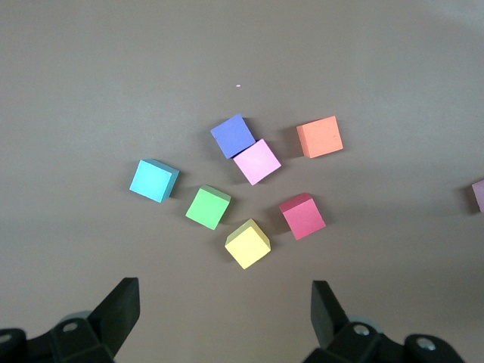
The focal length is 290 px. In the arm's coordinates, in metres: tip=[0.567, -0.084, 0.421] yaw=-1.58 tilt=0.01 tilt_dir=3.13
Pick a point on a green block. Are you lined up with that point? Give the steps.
Green block: at (209, 206)
Where the gripper would land: (239, 194)
Gap right in the image ≈ -0.055 m
Gap up in the image ≈ -0.013 m
Image right, in the arm's axes = (cos(yaw), sin(yaw)) = (cos(-1.58), sin(-1.58)) = (-0.009, -1.000)
Image up, in the arm's axes = (-sin(yaw), cos(yaw)) = (1.000, -0.009)
Move = gap right * image right + gap up * image up = -0.055 * (-0.009, -1.000) + (-0.013) * (1.000, -0.009) = (-0.013, 0.055) m
Target = tip + move = (0.567, -0.084) + (-0.013, 0.055) = (0.554, -0.029) m
Distance to move = sqrt((-0.013)^2 + 0.055^2) = 0.057 m
Lined up (within 0.02 m)? 0.057 >= 0.02, so no
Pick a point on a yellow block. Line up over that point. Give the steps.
Yellow block: at (247, 243)
Where the gripper would land: (239, 194)
Gap right in the image ≈ 0.014 m
Gap up in the image ≈ -0.086 m
Image right, in the arm's axes = (cos(yaw), sin(yaw)) = (cos(-1.58), sin(-1.58)) = (-0.009, -1.000)
Image up, in the arm's axes = (-sin(yaw), cos(yaw)) = (1.000, -0.009)
Move = gap right * image right + gap up * image up = 0.014 * (-0.009, -1.000) + (-0.086) * (1.000, -0.009) = (-0.086, -0.013) m
Target = tip + move = (0.567, -0.084) + (-0.086, -0.013) = (0.481, -0.097) m
Distance to move = sqrt((-0.086)^2 + (-0.013)^2) = 0.087 m
Lined up to begin with (within 0.02 m)? 0.087 >= 0.02, so no
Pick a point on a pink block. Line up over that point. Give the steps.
Pink block: at (299, 211)
Where the gripper would land: (239, 194)
Gap right in the image ≈ 0.110 m
Gap up in the image ≈ -0.026 m
Image right, in the arm's axes = (cos(yaw), sin(yaw)) = (cos(-1.58), sin(-1.58)) = (-0.009, -1.000)
Image up, in the arm's axes = (-sin(yaw), cos(yaw)) = (1.000, -0.009)
Move = gap right * image right + gap up * image up = 0.110 * (-0.009, -1.000) + (-0.026) * (1.000, -0.009) = (-0.027, -0.110) m
Target = tip + move = (0.567, -0.084) + (-0.027, -0.110) = (0.540, -0.194) m
Distance to move = sqrt((-0.027)^2 + (-0.110)^2) = 0.113 m
Lined up to begin with (within 0.02 m)? 0.113 >= 0.02, so no
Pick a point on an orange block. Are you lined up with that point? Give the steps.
Orange block: at (320, 136)
Where the gripper would land: (239, 194)
Gap right in the image ≈ 0.146 m
Gap up in the image ≈ 0.108 m
Image right, in the arm's axes = (cos(yaw), sin(yaw)) = (cos(-1.58), sin(-1.58)) = (-0.009, -1.000)
Image up, in the arm's axes = (-sin(yaw), cos(yaw)) = (1.000, -0.009)
Move = gap right * image right + gap up * image up = 0.146 * (-0.009, -1.000) + 0.108 * (1.000, -0.009) = (0.107, -0.147) m
Target = tip + move = (0.567, -0.084) + (0.107, -0.147) = (0.674, -0.231) m
Distance to move = sqrt(0.107^2 + (-0.147)^2) = 0.182 m
Lined up (within 0.02 m)? 0.182 >= 0.02, so no
